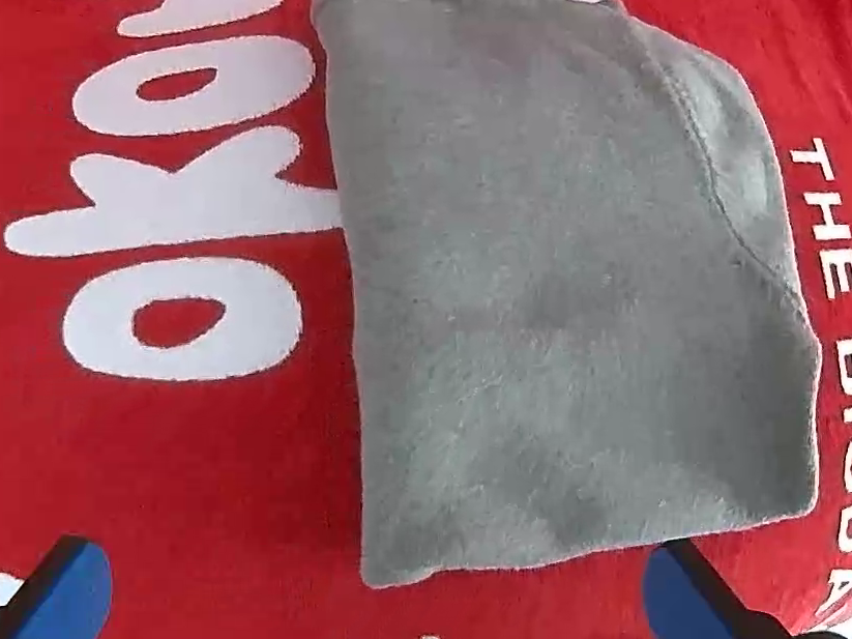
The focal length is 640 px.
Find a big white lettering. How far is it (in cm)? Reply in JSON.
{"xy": [255, 335], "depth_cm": 29.2}
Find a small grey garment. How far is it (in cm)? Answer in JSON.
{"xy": [588, 357], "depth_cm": 24.3}
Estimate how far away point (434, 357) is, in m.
0.24
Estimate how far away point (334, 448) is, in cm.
28.4
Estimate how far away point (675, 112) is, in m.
0.25
